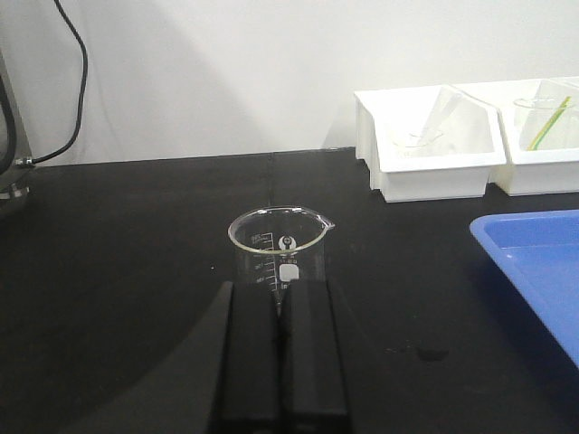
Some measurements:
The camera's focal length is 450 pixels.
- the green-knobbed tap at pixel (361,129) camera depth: no green-knobbed tap in this image
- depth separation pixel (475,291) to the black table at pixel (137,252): 10.7 centimeters
